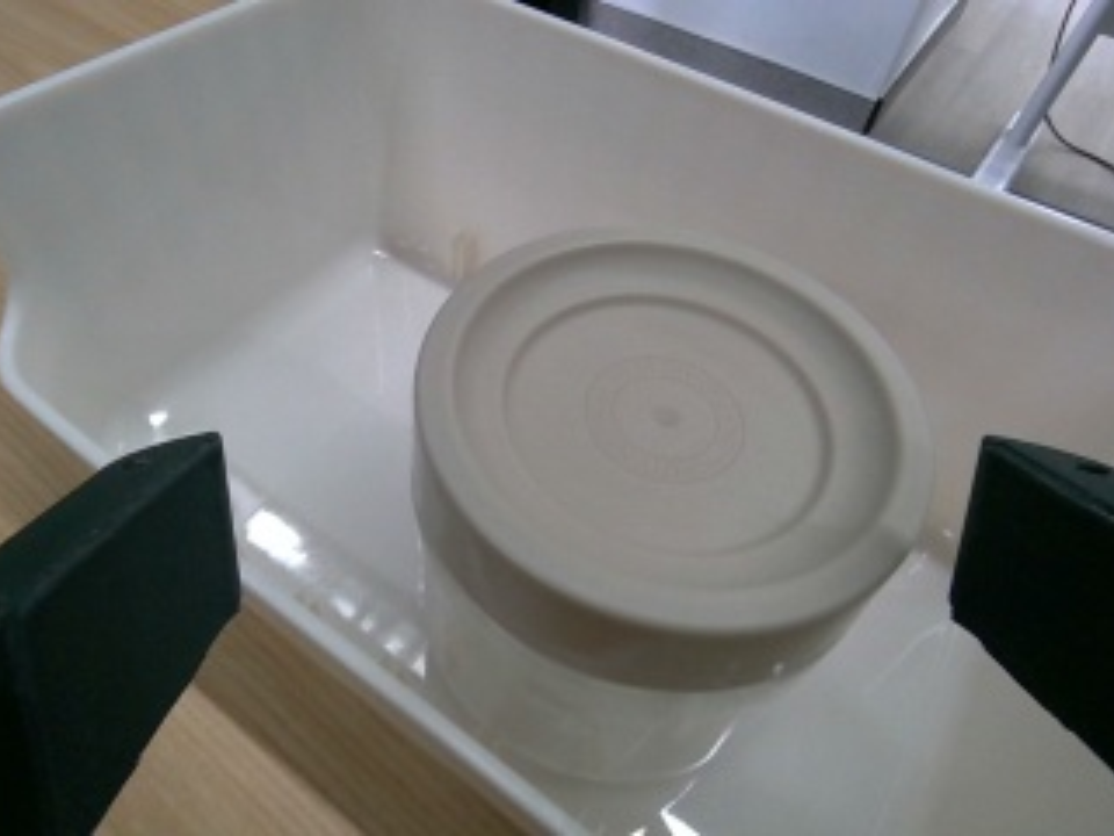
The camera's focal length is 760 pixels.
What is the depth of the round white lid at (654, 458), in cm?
10.9
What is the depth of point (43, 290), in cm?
17.0
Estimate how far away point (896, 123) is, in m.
1.604
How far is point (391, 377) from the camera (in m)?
0.229
